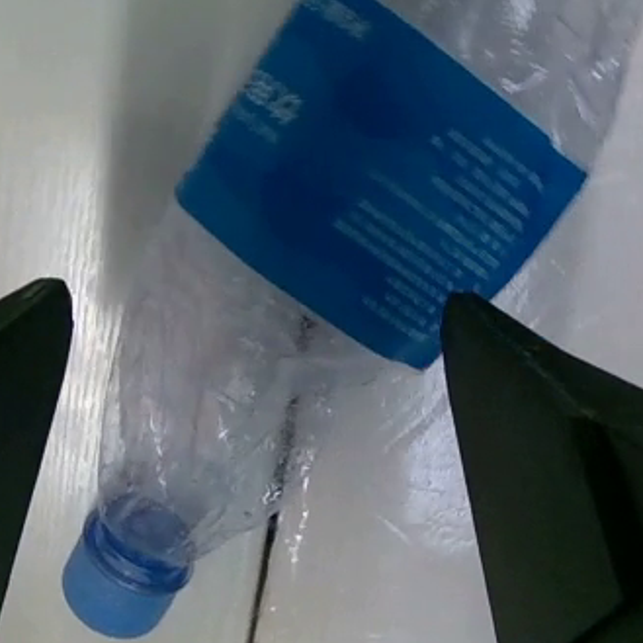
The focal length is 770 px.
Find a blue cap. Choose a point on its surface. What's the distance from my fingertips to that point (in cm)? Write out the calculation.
Where the fingertips would meet: pixel (252, 304), depth ≈ 14.9 cm
Blue cap: pixel (120, 587), depth ≈ 20.3 cm
Ahead = object depth − fingertip depth = 20.3 − 14.9 = 5.4 cm
Right of the fingertips ≈ -3.7 cm
Down from the fingertips ≈ 8.1 cm
Total distance = √(ahead² + right² + down²) = √(5.4² + (-3.7)² + 8.1²) = 10.4 cm
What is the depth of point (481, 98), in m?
0.166
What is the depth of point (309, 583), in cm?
23.3
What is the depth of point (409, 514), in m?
0.232
